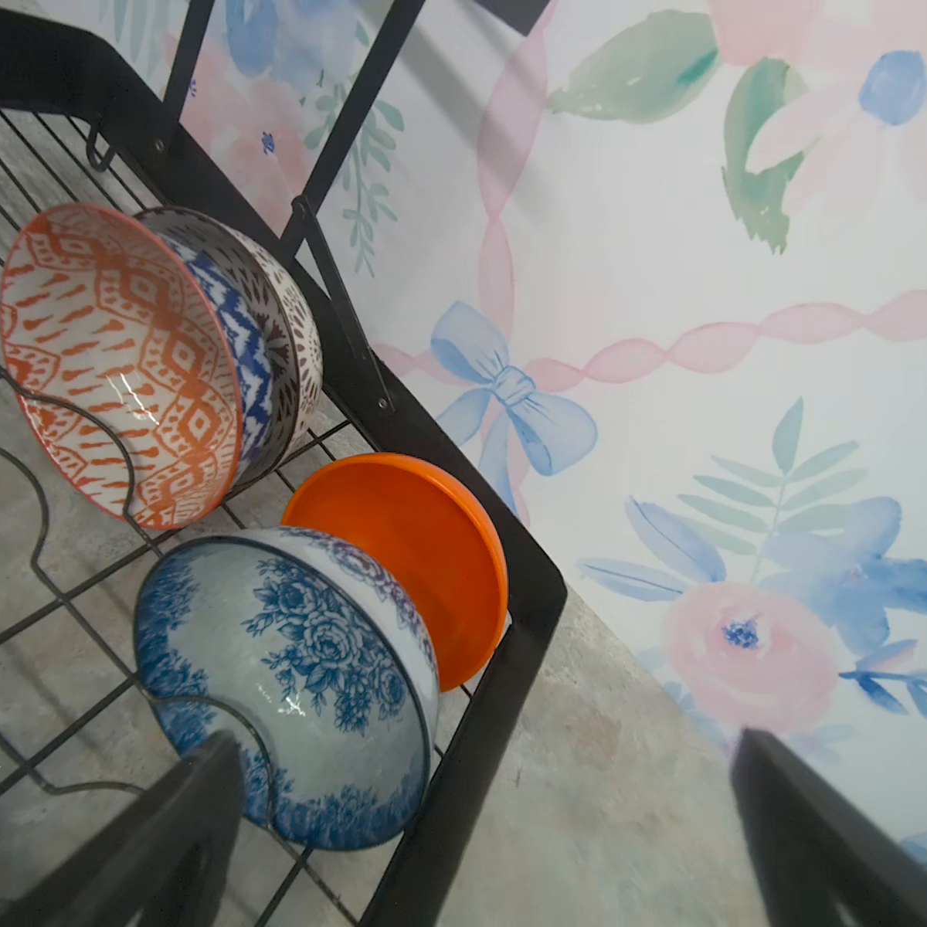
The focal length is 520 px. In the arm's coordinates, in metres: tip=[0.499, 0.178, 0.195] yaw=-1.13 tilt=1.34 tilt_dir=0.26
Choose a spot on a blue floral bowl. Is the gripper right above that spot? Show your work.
Blue floral bowl: pixel (302, 665)
Where the gripper would land: (195, 903)
Error right in the picture ≈ 0.001 m
Error up in the picture ≈ 0.069 m
Picture right, in the arm's axes = (cos(yaw), sin(yaw)) = (cos(-1.13), sin(-1.13)) = (0.427, -0.904)
Picture up, in the arm's axes = (-sin(yaw), cos(yaw)) = (0.904, 0.427)
Move = error right × picture right + error up × picture up = 0.001 × (0.427, -0.904) + 0.069 × (0.904, 0.427) = (0.063, 0.029) m
Goal = tip + move = (0.499, 0.178) + (0.063, 0.029) = (0.562, 0.207) m
Length of the move = √(0.063² + 0.029²) = 0.069 m
Lined up (within 0.02 m)? 0.069 ≥ 0.02, so no
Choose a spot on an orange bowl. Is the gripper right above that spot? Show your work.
Orange bowl: pixel (422, 561)
Where the gripper would land: (195, 903)
Error right in the picture ≈ 0.034 m
Error up in the picture ≈ 0.119 m
Picture right, in the arm's axes = (cos(yaw), sin(yaw)) = (cos(-1.13), sin(-1.13)) = (0.427, -0.904)
Picture up, in the arm's axes = (-sin(yaw), cos(yaw)) = (0.904, 0.427)
Move = error right × picture right + error up × picture up = 0.034 × (0.427, -0.904) + 0.119 × (0.904, 0.427) = (0.122, 0.020) m
Goal = tip + move = (0.499, 0.178) + (0.122, 0.020) = (0.621, 0.198) m
Length of the move = √(0.122² + 0.020²) = 0.124 m
Lined up (within 0.02 m)? 0.124 ≥ 0.02, so no
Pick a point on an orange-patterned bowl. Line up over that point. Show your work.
Orange-patterned bowl: pixel (117, 361)
Where the gripper would land: (195, 903)
Error right in the picture ≈ -0.120 m
Error up in the picture ≈ 0.172 m
Picture right, in the arm's axes = (cos(yaw), sin(yaw)) = (cos(-1.13), sin(-1.13)) = (0.427, -0.904)
Picture up, in the arm's axes = (-sin(yaw), cos(yaw)) = (0.904, 0.427)
Move = error right × picture right + error up × picture up = -0.120 × (0.427, -0.904) + 0.172 × (0.904, 0.427) = (0.104, 0.182) m
Goal = tip + move = (0.499, 0.178) + (0.104, 0.182) = (0.603, 0.360) m
Length of the move = √(0.104² + 0.182²) = 0.210 m
Already lined up (within 0.02 m)? 0.210 ≥ 0.02, so no
